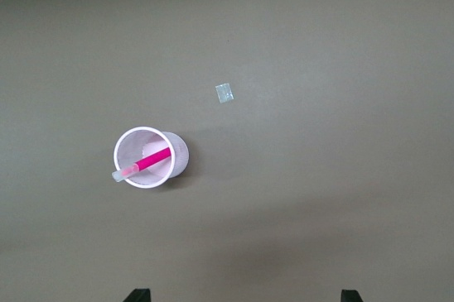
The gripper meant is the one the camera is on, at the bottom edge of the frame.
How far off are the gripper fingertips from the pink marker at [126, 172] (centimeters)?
35.5
